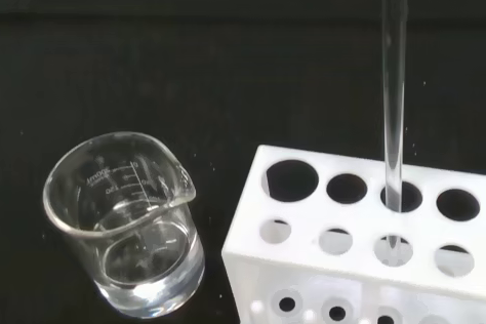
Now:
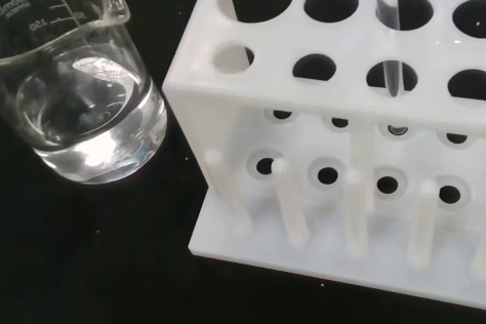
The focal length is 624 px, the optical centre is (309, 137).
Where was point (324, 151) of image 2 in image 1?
[335, 292]
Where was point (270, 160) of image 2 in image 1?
[291, 300]
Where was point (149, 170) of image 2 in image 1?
[191, 307]
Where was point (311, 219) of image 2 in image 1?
out of view
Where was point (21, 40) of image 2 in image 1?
[97, 202]
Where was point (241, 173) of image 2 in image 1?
[268, 312]
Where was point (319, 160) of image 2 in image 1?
[330, 300]
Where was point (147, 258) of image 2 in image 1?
out of view
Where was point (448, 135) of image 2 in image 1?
hidden
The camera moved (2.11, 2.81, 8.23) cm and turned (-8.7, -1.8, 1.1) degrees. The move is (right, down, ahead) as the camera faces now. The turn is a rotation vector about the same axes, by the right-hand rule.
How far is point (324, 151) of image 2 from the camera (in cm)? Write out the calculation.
In image 1: (335, 292)
Lens distortion: small
With the camera's turn undone = (335, 292) rotated by (8.7, 1.8, -1.1) degrees = (356, 194)
Shift in y = 194 - 151 = 43 px
Pixels from centre = 194 - 137 = 57 px
Depth = (focal length * move down - pixels from centre * move ahead) / shift = (624 * 2.81 - 57 * 8.23) / 43 = (1753.44 - 469.11) / 43 = 1284.33 / 43 = 29.9 cm
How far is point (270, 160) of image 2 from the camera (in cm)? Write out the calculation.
In image 1: (291, 300)
Lens distortion: small
With the camera's turn undone = (291, 300) rotated by (8.7, 1.8, -1.1) degrees = (313, 202)
Shift in x = 313 - 270 = 43 px
Pixels from centre = 313 - 309 = 4 px
Depth = (focal length * move right - pixels from centre * move ahead) / shift = (624 * 2.11 - 4 * 8.23) / 43 = (1316.64 - 32.92) / 43 = 1283.72 / 43 = 29.9 cm
